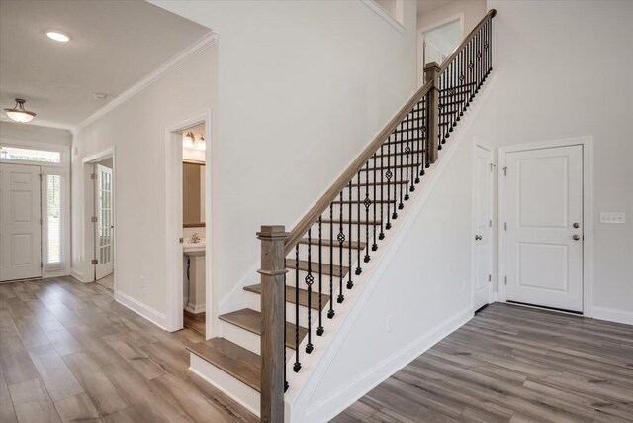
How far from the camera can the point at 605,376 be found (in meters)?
2.57

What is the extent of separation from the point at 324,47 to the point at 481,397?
11.7 feet

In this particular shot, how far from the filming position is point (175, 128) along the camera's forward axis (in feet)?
11.0

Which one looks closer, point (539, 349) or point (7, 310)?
point (539, 349)

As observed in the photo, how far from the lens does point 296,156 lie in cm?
350

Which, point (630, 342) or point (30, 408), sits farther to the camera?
point (630, 342)

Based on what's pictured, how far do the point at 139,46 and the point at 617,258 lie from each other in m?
5.28

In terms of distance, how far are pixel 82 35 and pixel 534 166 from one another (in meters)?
4.96

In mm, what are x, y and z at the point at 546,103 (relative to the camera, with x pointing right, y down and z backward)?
(2822, -1323, -4215)

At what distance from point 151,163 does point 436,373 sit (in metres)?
3.41

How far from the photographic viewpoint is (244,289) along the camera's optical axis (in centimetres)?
301

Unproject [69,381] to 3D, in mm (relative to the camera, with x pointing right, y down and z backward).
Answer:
(-1817, 1253, -2529)

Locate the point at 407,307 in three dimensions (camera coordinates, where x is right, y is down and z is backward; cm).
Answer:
(74, 77, -277)

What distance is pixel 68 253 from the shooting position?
6.39 m

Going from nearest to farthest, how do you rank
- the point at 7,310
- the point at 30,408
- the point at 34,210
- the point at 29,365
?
1. the point at 30,408
2. the point at 29,365
3. the point at 7,310
4. the point at 34,210

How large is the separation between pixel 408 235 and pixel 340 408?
1337mm

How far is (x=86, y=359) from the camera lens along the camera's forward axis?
2896 mm

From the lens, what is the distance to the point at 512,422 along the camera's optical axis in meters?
2.03

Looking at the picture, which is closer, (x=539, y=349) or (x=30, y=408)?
(x=30, y=408)

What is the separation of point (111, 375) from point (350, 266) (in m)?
2.01

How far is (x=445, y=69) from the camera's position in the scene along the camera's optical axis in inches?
133

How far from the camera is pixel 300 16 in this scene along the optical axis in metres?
3.51

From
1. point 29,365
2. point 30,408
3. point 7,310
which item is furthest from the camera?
point 7,310
